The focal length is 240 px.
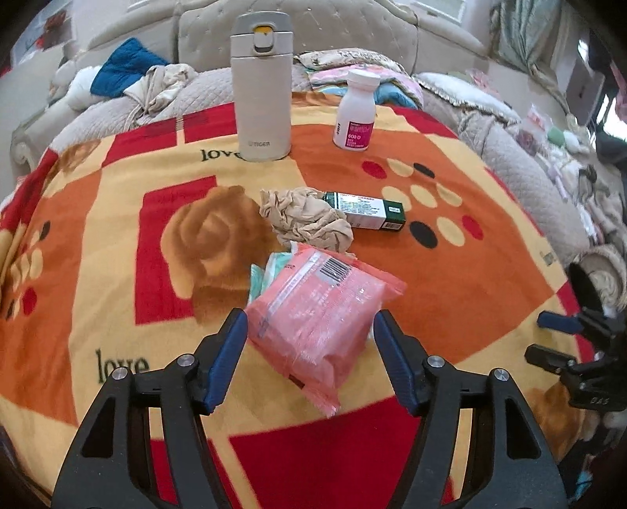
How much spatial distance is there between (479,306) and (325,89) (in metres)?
0.884

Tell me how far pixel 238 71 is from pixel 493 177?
0.417 meters

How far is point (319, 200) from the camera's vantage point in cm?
17.7

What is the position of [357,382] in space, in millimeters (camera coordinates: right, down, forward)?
(30, 82, 139)

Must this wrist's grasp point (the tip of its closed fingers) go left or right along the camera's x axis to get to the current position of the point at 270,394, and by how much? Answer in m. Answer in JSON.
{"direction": "left", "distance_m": 0.024}

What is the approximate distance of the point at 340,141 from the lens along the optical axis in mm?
286

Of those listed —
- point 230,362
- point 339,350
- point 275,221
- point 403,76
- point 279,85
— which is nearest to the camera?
point 230,362

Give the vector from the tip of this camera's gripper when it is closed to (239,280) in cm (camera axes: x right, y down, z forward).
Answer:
(-5.2, -1.6, 4.3)

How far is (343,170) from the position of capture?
10.24 inches

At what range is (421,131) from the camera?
365 mm

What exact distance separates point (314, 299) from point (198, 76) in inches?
50.35

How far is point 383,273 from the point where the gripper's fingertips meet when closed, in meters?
0.051

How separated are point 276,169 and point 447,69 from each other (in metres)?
1.855

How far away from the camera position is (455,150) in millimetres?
347

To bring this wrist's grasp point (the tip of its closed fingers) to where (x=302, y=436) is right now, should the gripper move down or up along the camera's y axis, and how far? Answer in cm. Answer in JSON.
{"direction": "down", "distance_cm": 7.4}

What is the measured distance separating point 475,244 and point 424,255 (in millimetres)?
78

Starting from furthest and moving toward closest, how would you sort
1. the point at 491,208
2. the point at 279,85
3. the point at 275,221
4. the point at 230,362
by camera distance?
the point at 491,208 → the point at 279,85 → the point at 275,221 → the point at 230,362

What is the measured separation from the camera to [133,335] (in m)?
0.138

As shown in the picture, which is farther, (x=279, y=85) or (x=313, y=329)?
(x=279, y=85)

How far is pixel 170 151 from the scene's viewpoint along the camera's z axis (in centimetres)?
25.8

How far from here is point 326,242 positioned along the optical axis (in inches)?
6.43

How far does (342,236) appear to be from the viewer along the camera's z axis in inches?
6.57

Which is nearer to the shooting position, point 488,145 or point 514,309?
point 514,309

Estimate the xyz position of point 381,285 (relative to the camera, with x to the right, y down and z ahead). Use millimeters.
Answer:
(40, 16, 131)

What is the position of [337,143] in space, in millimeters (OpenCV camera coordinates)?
(36, -147, 290)

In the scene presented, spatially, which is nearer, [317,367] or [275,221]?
[317,367]

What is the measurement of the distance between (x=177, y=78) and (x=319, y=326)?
1.204 meters
